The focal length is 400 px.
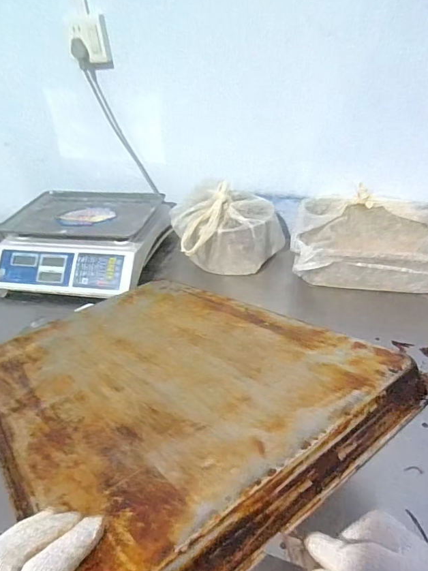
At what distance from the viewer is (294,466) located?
0.307 metres

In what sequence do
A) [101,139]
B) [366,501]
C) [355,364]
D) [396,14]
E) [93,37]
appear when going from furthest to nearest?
[101,139], [93,37], [396,14], [366,501], [355,364]

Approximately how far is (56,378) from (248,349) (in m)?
0.249

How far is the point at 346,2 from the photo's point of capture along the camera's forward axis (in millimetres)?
793

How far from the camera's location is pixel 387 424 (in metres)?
0.372

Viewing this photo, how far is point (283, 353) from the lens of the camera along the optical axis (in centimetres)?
46.6

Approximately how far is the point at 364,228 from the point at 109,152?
0.659m

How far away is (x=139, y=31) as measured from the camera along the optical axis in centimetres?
92.0

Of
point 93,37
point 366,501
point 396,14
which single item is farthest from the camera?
point 93,37

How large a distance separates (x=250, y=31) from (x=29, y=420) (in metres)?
0.862

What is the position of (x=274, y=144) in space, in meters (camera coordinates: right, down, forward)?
(0.145, -0.333, 0.984)

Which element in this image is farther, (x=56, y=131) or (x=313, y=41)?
(x=56, y=131)

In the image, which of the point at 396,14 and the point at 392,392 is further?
the point at 396,14

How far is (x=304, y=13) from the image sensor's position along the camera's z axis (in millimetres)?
836

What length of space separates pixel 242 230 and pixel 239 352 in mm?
417

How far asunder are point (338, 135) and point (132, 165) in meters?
0.510

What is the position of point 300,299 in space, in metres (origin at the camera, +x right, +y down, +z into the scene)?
(0.202, 0.034, 0.928)

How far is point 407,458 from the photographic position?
1.689ft

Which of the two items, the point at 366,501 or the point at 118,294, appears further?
the point at 118,294

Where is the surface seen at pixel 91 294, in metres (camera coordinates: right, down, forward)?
(-0.255, 0.020, 0.860)

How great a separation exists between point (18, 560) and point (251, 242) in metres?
0.698

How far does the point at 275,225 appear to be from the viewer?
916mm

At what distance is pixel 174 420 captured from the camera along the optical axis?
1.277ft
